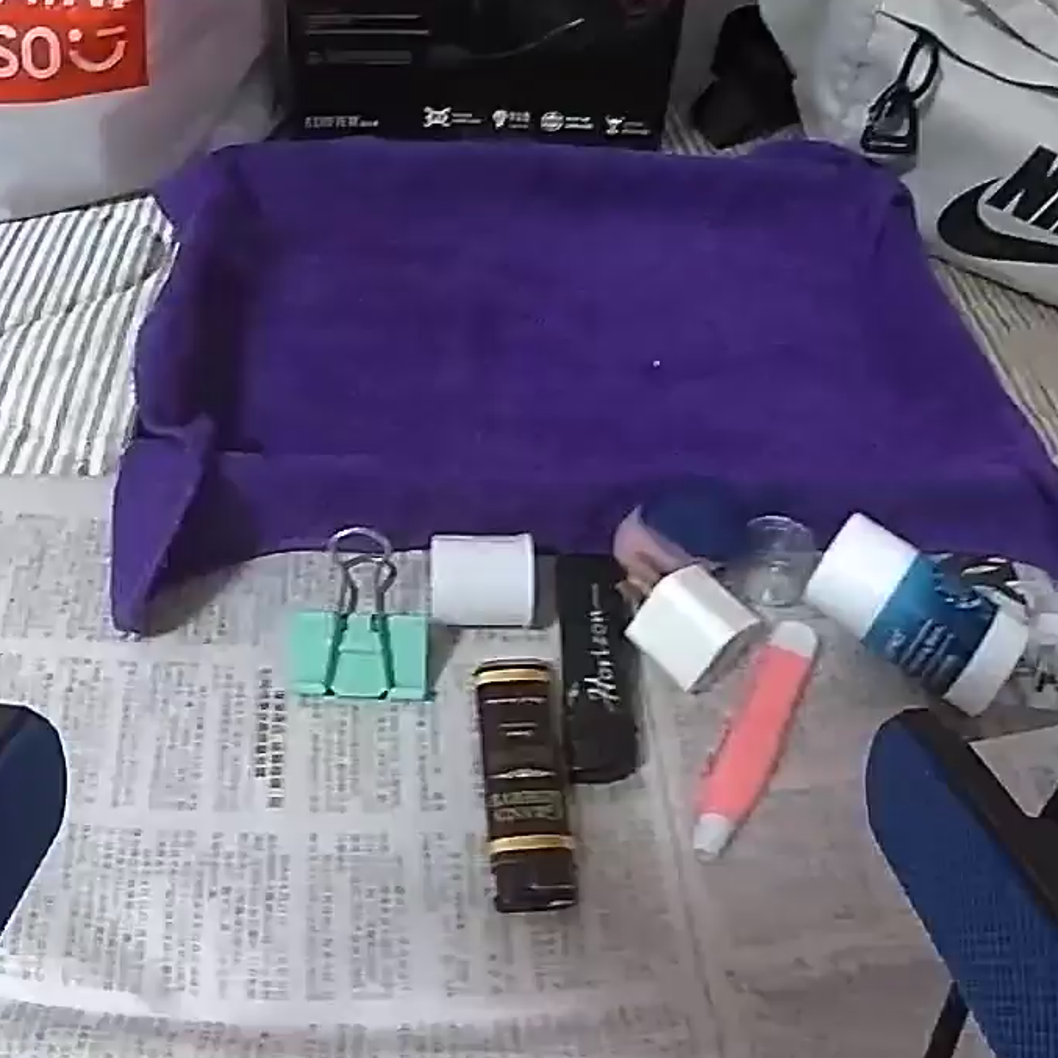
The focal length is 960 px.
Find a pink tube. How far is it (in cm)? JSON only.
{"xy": [758, 733], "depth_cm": 27.0}
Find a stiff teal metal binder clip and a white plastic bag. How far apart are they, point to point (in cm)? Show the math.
Stiff teal metal binder clip: at (358, 649), depth ≈ 28.2 cm
White plastic bag: at (46, 28), depth ≈ 36.2 cm
Offset in the image plane ≈ 28.7 cm
Depth offset = 36.2 - 28.2 = 8.0 cm
Distance = sqrt(offset in the image plane^2 + depth offset^2) = sqrt(28.7^2 + 8.0^2) = 29.8 cm
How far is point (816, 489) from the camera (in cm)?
30.9
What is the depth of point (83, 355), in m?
0.388
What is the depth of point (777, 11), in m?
0.482
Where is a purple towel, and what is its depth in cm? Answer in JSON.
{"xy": [402, 338], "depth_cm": 39.4}
